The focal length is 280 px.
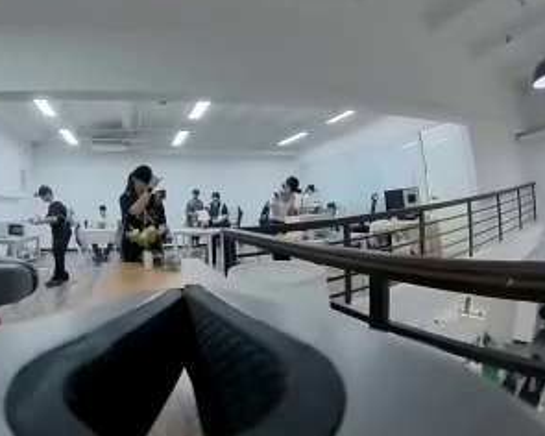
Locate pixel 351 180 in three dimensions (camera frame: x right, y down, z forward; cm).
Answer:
(183.7, -82.1, 657.8)

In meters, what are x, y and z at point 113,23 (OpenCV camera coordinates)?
(-1.327, -1.710, 1.777)

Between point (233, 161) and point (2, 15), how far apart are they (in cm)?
473.0

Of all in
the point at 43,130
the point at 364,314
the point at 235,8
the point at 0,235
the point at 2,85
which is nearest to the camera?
the point at 364,314

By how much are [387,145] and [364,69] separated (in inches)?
122.99

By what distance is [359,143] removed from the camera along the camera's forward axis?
645.2 centimetres

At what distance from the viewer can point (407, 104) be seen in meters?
3.632

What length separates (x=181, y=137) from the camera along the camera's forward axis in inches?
200.28

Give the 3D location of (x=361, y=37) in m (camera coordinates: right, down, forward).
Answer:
(1.266, -2.194, 3.179)

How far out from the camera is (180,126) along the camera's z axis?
16.762 ft

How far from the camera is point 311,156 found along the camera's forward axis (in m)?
6.367

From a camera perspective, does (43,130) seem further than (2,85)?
Yes

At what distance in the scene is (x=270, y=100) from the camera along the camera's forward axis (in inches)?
103.68

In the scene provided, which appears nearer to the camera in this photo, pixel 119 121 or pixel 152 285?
pixel 152 285

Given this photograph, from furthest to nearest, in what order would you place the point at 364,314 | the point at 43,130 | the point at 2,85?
the point at 43,130 → the point at 2,85 → the point at 364,314

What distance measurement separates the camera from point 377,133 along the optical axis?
6083mm

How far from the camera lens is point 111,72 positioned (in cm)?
185.4

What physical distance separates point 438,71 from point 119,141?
228.87 inches

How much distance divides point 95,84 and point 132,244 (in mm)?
1433

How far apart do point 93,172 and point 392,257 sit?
18.480ft

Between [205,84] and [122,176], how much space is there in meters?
3.715

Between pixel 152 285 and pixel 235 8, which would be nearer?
pixel 152 285

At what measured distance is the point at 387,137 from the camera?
6.022 metres
